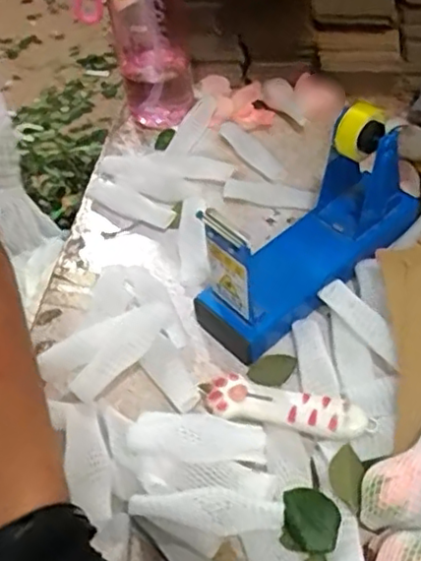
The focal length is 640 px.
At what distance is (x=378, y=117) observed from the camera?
18.18 inches

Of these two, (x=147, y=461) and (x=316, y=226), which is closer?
(x=147, y=461)

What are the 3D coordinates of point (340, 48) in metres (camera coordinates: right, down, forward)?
(0.137, -0.244, 0.655)

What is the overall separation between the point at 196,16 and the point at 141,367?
1.265ft

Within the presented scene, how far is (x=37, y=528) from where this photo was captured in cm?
24.2

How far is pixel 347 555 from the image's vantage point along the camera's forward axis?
36.9cm

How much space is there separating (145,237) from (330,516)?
298 mm

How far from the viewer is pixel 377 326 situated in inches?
18.34

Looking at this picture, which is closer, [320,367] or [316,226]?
[320,367]

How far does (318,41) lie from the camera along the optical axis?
25.80 inches

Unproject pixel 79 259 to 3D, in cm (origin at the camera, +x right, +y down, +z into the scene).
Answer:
(-11.4, -1.9, 56.8)

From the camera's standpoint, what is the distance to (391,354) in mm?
457

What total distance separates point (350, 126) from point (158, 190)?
20.7 centimetres

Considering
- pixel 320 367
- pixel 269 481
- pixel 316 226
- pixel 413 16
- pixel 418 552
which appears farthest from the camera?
pixel 413 16

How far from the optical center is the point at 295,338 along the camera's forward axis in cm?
48.4

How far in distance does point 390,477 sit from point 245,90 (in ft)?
1.486

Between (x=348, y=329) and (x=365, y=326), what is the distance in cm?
1.3

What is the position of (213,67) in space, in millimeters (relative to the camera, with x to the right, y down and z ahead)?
(4, -241, 712)

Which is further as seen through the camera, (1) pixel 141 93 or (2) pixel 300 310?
(1) pixel 141 93

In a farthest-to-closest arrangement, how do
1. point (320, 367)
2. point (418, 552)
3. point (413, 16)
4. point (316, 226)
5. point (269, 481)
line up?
1. point (413, 16)
2. point (316, 226)
3. point (320, 367)
4. point (269, 481)
5. point (418, 552)

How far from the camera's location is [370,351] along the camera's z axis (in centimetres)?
46.5

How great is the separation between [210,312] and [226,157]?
0.214 metres

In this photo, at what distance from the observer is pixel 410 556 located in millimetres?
357
